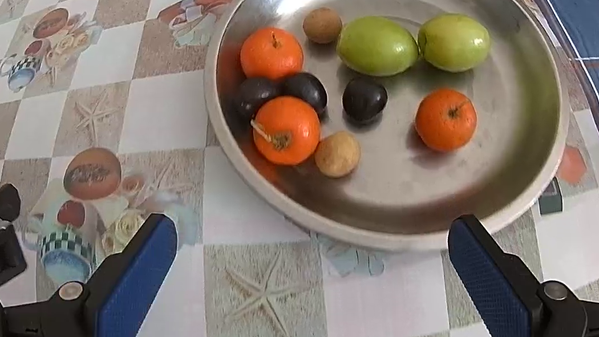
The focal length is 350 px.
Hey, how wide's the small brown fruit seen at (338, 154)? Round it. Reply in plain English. I'd say 1 in.
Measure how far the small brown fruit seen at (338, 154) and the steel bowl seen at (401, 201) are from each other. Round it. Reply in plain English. I'd say 2 in.
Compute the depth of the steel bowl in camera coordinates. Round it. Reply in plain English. Approximately 8 in.
